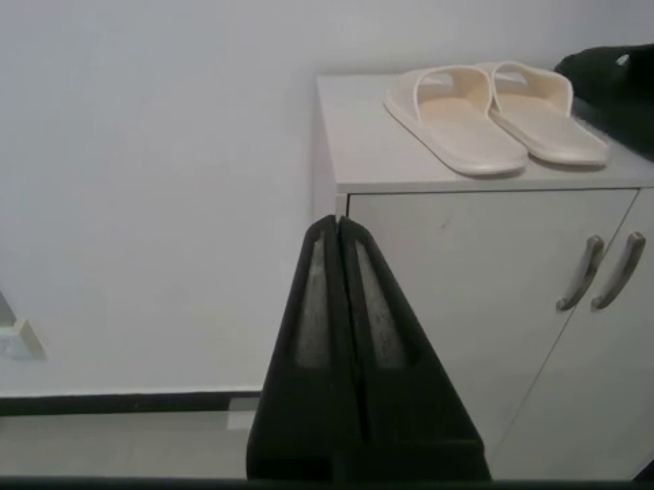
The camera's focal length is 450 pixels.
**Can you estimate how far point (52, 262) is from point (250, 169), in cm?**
31.7 cm

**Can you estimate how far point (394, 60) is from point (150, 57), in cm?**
26.4 cm

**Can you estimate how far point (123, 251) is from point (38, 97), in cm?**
21.8 cm

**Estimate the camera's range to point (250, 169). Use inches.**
21.5 in

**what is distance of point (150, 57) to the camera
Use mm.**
459 mm

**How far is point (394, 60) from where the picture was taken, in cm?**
49.5 cm

